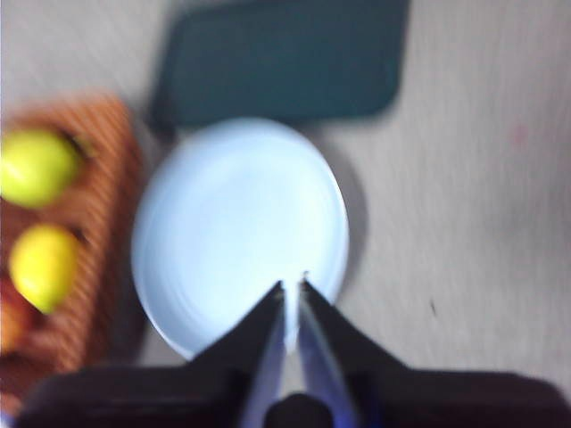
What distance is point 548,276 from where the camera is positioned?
24.9 centimetres

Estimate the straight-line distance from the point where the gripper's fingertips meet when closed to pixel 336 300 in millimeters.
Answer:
185

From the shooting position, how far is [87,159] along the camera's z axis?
42.9cm

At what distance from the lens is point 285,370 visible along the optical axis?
1.009ft

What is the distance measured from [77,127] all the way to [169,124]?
0.330 feet

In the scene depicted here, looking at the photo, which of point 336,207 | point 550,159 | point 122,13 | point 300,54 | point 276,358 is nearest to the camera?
point 276,358

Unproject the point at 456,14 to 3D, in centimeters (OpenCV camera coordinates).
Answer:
(12.4, -15.1, 30.7)

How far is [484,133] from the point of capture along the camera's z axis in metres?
0.282

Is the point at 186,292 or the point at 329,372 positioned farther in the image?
the point at 186,292

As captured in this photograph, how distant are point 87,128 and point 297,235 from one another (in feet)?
0.819

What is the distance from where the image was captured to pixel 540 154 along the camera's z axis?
26.5 centimetres

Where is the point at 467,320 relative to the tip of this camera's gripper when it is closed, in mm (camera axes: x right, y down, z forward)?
(113, 41, 140)

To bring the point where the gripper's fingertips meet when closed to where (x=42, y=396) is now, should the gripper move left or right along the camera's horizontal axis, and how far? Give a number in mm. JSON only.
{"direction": "left", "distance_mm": 34}

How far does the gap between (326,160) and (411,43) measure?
4.44 inches

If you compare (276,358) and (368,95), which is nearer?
(276,358)

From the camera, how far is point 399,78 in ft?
1.034

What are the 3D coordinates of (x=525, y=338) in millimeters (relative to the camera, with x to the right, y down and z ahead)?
(143, 77, 248)

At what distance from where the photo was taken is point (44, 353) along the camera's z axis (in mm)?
384

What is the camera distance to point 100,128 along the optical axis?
354 mm

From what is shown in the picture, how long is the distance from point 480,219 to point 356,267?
0.300ft

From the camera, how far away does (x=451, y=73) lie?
0.299 meters

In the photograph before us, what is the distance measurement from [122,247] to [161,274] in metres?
0.061

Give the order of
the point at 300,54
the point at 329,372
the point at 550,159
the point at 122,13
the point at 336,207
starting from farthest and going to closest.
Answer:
1. the point at 122,13
2. the point at 300,54
3. the point at 336,207
4. the point at 550,159
5. the point at 329,372

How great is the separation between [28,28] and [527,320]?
2.218 feet

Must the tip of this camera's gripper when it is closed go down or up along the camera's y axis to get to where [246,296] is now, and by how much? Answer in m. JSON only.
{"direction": "down", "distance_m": 0.040}

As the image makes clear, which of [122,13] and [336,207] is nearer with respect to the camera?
[336,207]

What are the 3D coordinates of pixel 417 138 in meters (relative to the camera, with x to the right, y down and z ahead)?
(0.093, -0.055, 0.301)
